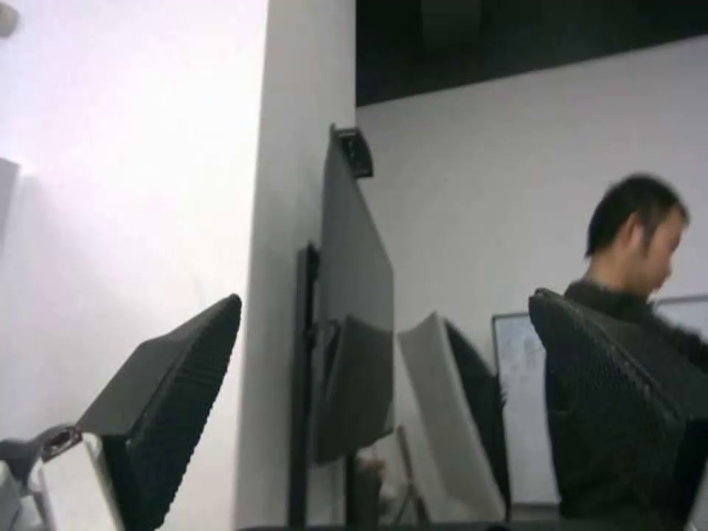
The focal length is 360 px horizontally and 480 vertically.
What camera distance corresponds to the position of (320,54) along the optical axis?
4.720ft

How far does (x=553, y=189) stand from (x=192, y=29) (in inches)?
97.80

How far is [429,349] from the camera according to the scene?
1594mm

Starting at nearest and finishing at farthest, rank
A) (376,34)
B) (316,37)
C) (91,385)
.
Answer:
1. (91,385)
2. (316,37)
3. (376,34)

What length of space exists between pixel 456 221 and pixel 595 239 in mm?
1771

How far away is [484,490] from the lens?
1497 millimetres

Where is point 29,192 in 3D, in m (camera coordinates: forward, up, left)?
(1.123, 0.173, 1.024)

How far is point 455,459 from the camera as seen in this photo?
1.664m

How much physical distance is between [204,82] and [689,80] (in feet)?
10.218

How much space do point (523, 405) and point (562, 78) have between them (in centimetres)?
185.5

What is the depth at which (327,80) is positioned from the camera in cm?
150.8

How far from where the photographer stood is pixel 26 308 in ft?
3.391

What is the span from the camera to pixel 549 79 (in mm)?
2747

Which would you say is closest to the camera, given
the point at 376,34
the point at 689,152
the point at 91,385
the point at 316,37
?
the point at 91,385

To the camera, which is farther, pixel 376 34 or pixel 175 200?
pixel 376 34

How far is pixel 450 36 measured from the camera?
2.868 m

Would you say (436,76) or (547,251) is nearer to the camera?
(547,251)

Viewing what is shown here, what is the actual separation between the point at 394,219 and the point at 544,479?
1712 millimetres

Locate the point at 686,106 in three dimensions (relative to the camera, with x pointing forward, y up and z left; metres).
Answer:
(2.441, 0.813, -2.256)

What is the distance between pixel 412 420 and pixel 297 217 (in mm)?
2095

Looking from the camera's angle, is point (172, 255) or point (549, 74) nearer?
point (172, 255)

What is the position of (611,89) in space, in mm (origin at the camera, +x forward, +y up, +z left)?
(2597, 959, -1861)

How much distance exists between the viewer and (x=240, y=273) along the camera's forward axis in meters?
0.875
